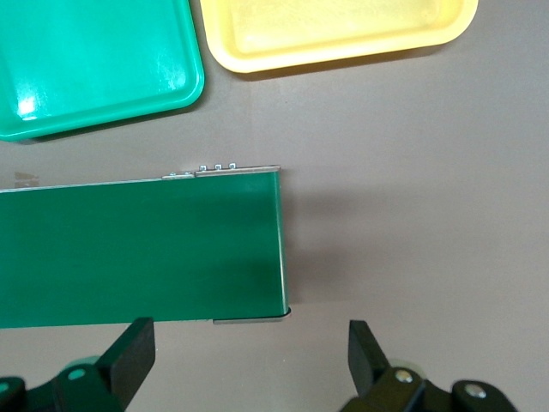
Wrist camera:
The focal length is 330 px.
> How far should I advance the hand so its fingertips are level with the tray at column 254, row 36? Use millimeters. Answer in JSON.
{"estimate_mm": 216}
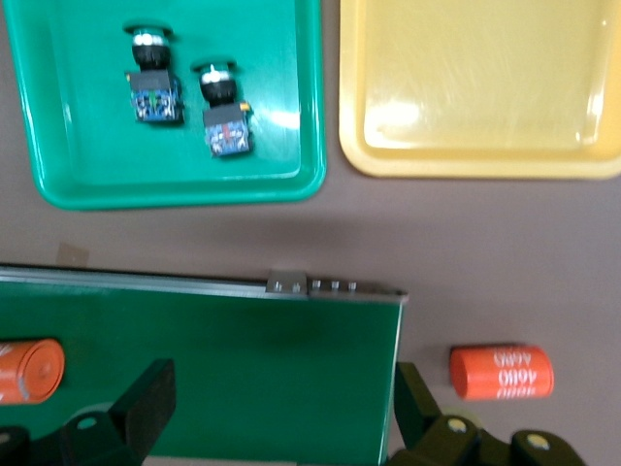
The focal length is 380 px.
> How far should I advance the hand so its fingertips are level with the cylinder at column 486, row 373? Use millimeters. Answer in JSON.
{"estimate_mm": 172}
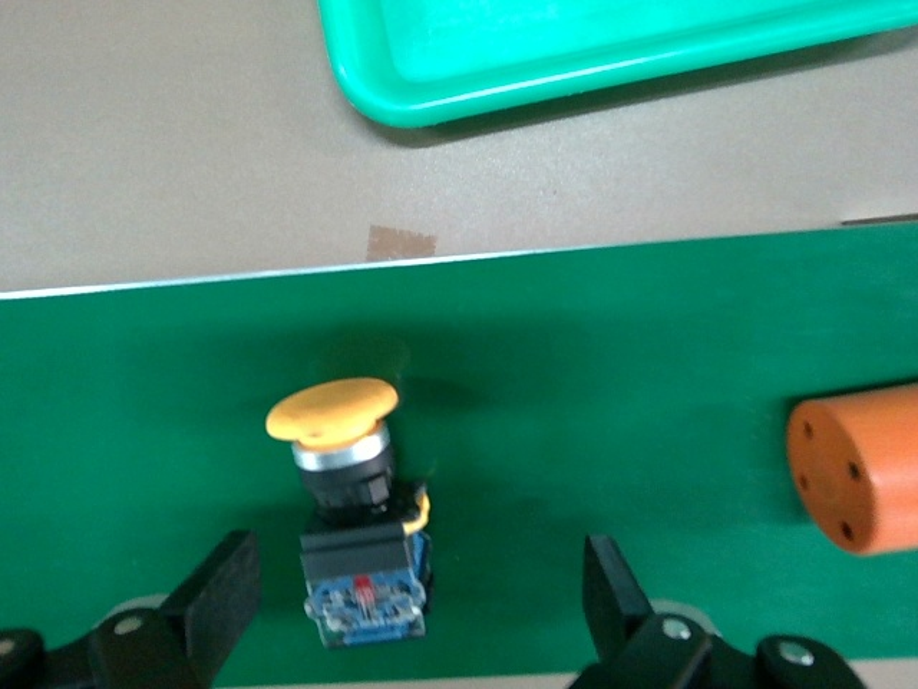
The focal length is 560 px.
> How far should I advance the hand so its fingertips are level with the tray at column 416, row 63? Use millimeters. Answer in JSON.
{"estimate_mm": 85}
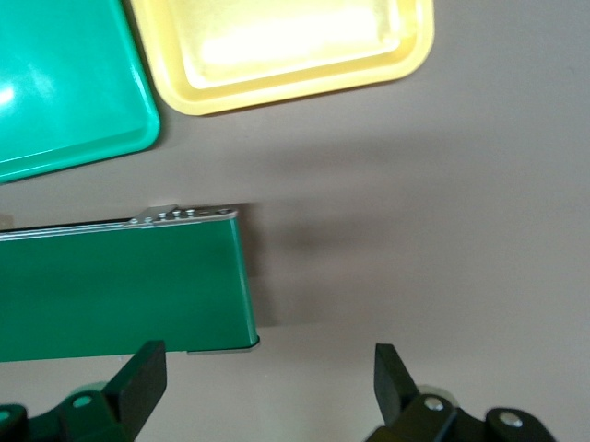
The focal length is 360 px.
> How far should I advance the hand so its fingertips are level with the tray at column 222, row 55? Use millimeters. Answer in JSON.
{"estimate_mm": 221}
